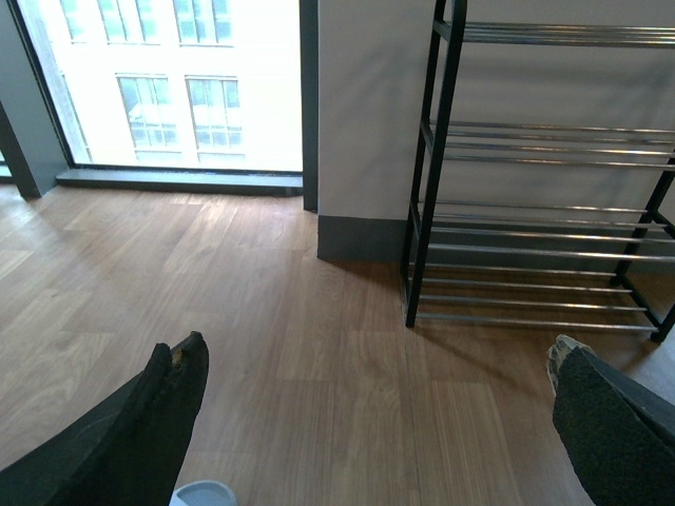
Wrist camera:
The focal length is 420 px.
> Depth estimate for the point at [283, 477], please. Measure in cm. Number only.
56.9
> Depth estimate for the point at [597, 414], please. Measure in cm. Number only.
8.1
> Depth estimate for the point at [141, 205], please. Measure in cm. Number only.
128.3
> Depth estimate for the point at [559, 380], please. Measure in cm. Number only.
9.3
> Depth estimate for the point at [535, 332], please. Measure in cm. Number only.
80.2
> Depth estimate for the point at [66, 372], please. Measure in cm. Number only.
71.0
